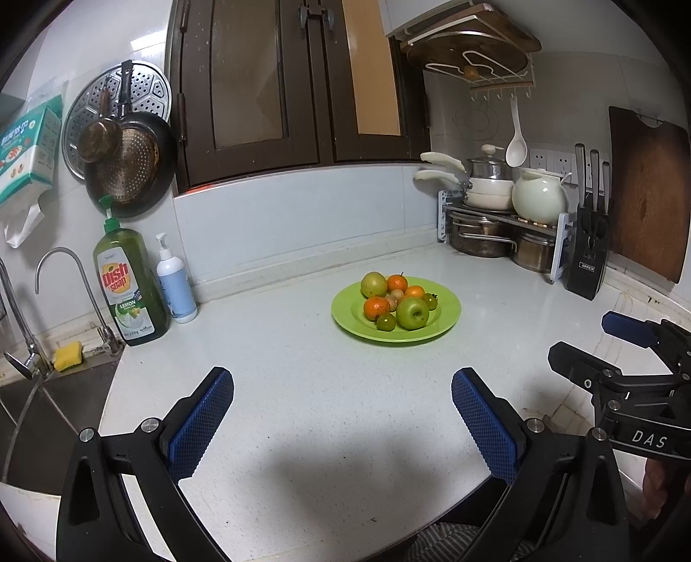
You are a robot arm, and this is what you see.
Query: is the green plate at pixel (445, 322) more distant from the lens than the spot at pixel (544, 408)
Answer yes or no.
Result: yes
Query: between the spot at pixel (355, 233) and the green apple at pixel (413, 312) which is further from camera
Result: the spot at pixel (355, 233)
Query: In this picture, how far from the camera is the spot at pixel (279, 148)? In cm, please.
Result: about 57.6 centimeters
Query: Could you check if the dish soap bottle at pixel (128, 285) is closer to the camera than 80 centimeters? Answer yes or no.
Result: yes
